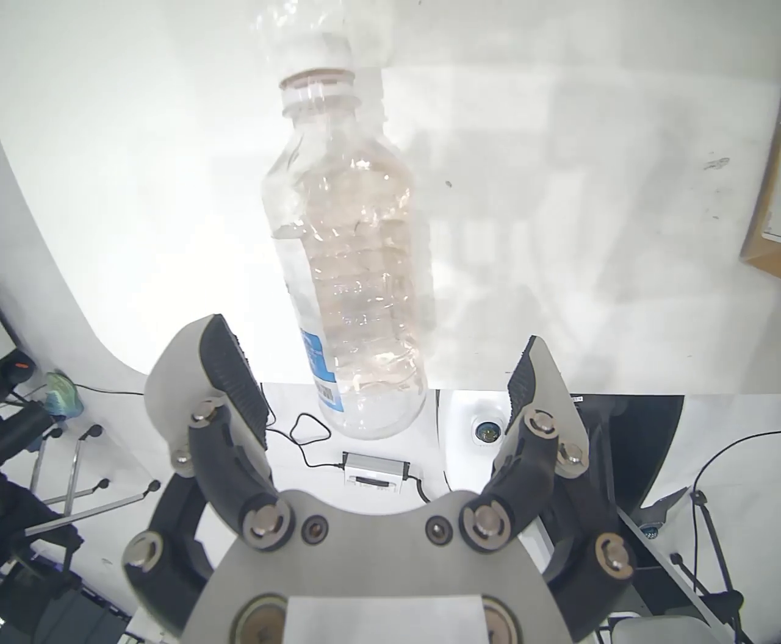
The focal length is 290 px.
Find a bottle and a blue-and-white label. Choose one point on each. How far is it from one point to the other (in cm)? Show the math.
Bottle: at (337, 191), depth ~ 11.9 cm
Blue-and-white label: at (324, 379), depth ~ 14.8 cm
Gap in the image plane ~ 8.3 cm
Depth gap = 14.8 - 11.9 = 2.9 cm
Distance = sqrt(gap in the image plane**2 + depth gap**2) = sqrt(8.3**2 + 2.9**2) = 8.8 cm
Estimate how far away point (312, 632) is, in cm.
4.5
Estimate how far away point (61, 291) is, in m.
1.02
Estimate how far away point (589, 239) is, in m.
0.15
